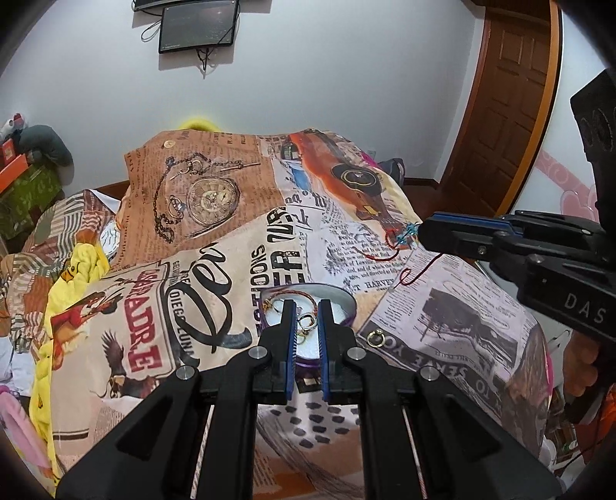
How far does the camera sit from the spot at pixel (207, 155), in centimeters?
=> ~52.7 centimeters
What distance is the spot at pixel (478, 214) from the camera at, in centimeters?
=> ~159.6 centimeters
Estimate the distance from the camera to the spot at pixel (446, 228). Measure in centimeters.
=> ~10.7 centimeters
the depth at the spot at pixel (210, 299), in centimeters?
=> ~27.0 centimeters
The spot at pixel (270, 421) — depth, in centimeters?
=> ~15.4 centimeters
What's the as-the-crow-flies distance from the spot at pixel (446, 228) to the spot at pixel (207, 155), in centimeters?
=> ~57.8 centimeters
How much distance separates the camera from the spot at pixel (206, 240), in centimeters?
=> ~44.9 centimeters
how about the spot at pixel (436, 197), is it farther than 400 centimeters from the camera
Answer yes or no.
=> no
